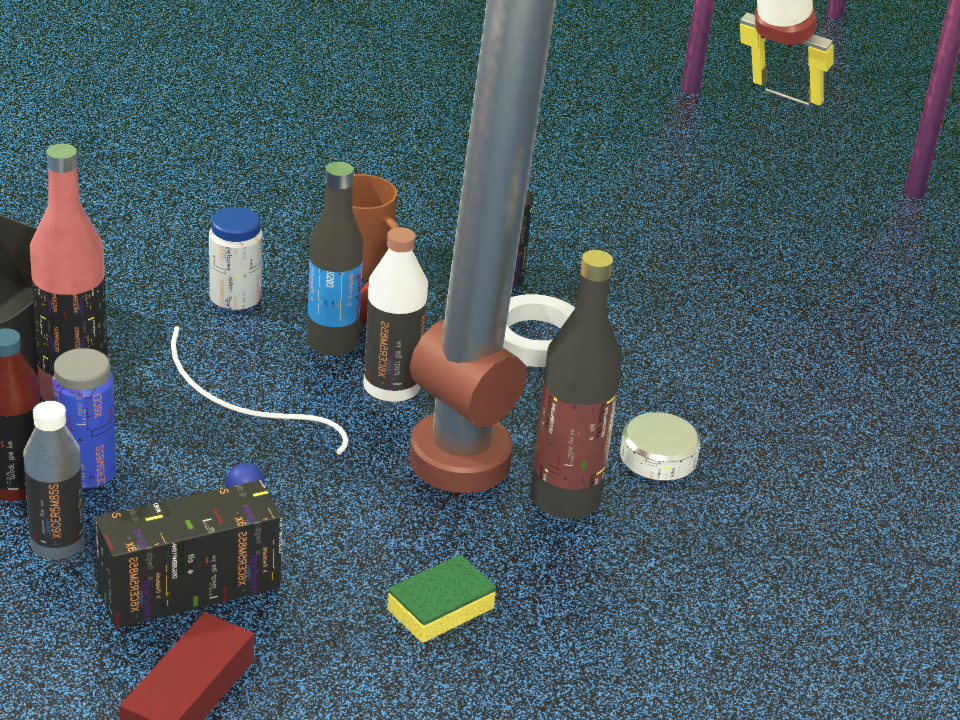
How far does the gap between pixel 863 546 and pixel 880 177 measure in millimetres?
788

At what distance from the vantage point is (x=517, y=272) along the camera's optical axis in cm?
240.7

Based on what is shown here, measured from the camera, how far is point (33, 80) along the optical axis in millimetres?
2751

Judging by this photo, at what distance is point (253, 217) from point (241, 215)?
0.014 m

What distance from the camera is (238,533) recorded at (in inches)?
74.56

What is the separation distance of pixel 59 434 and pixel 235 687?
29.6 centimetres

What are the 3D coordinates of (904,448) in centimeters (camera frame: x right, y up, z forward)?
(47.6, -9.9, 222.4)

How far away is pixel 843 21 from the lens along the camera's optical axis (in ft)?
10.183

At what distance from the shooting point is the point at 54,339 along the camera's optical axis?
2.114 metres

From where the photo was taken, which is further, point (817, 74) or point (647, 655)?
point (817, 74)

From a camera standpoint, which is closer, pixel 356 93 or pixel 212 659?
pixel 212 659

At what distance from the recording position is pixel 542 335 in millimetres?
2348

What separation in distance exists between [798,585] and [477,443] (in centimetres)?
36.3

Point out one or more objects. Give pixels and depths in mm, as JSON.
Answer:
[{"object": "box", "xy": [188, 553], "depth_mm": 1881}, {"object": "bottle", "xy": [66, 272], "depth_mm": 2063}]

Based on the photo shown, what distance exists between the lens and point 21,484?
2.026m

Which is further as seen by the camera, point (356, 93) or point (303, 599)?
point (356, 93)

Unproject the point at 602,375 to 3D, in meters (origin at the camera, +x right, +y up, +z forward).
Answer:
(0.122, -0.015, 1.976)

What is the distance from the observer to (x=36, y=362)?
2213mm
